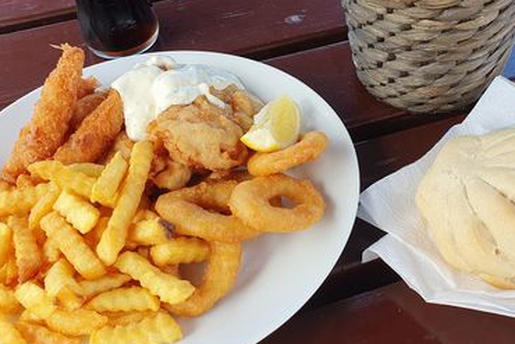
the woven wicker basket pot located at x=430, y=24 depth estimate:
0.58 meters
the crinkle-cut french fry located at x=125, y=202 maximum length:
0.07 meters
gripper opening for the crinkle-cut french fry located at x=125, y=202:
0.01 meters
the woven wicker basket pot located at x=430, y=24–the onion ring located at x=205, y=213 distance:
0.18 meters
